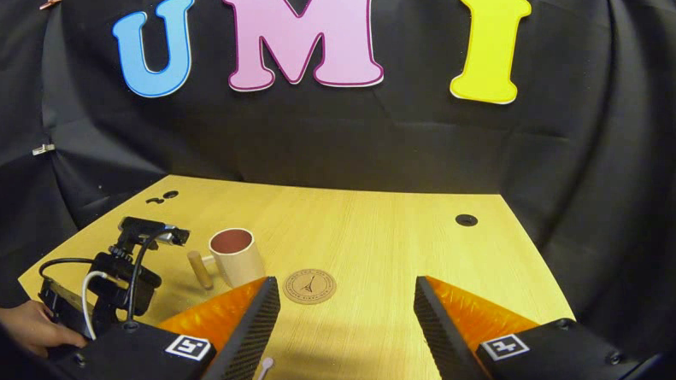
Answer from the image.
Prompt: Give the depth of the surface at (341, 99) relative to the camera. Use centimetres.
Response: I'd estimate 57.7 centimetres.

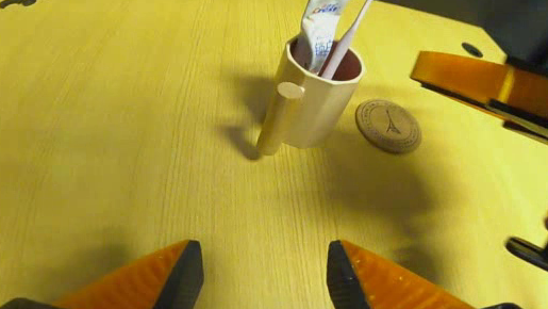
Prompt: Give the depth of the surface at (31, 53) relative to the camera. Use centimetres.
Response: I'd estimate 33.6 centimetres.

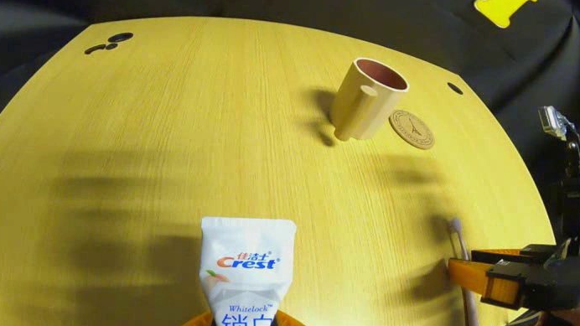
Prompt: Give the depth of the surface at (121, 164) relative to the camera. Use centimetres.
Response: I'd estimate 25.3 centimetres.

